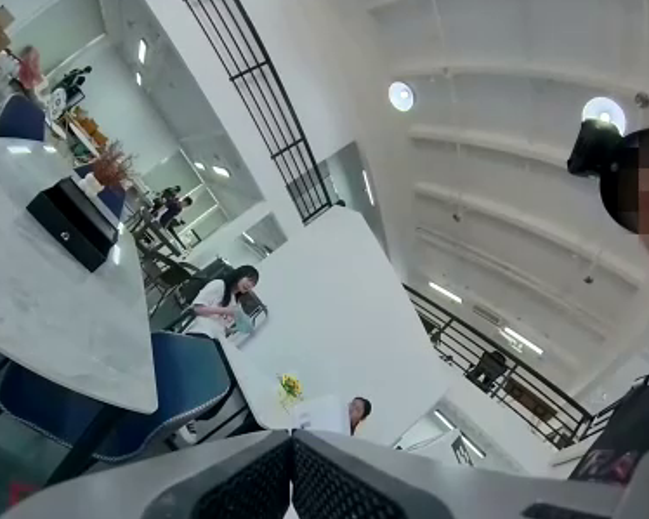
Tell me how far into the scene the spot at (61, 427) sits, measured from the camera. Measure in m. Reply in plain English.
I'd say 0.31 m.
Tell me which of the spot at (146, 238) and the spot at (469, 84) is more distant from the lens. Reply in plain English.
Farther: the spot at (469, 84)
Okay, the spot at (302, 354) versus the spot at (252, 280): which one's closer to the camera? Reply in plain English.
The spot at (252, 280) is closer.
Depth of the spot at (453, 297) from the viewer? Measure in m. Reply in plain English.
It's roughly 6.68 m from the lens.
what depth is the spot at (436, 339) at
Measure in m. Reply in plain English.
Maybe 4.55 m.
